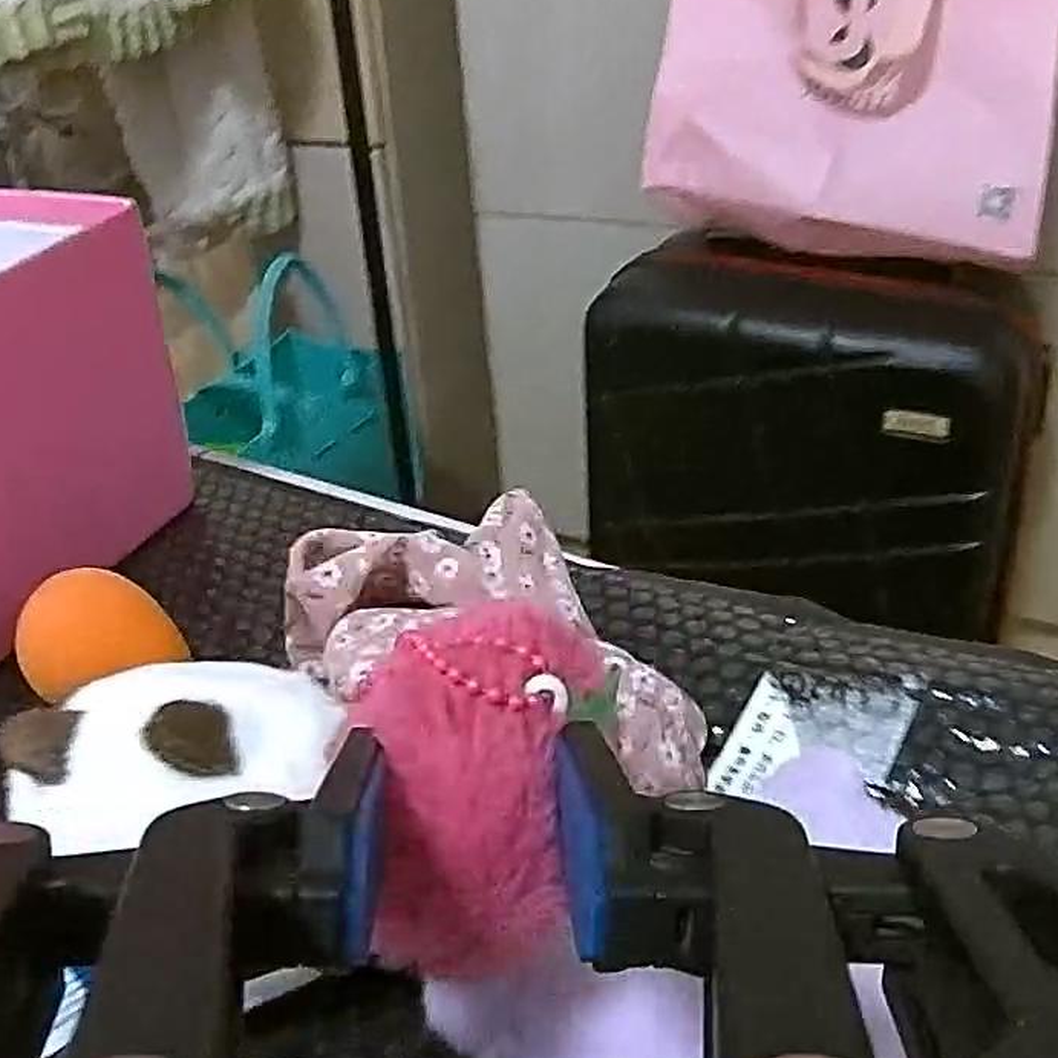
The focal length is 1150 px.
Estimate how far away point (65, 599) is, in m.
0.287
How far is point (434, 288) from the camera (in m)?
1.287
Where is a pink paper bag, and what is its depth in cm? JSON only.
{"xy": [861, 77], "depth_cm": 77.8}
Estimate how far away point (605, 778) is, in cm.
12.0
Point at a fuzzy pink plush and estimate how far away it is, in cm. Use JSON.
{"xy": [469, 803], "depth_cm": 13.7}
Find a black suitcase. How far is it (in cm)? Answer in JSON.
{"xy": [801, 429], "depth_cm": 83.1}
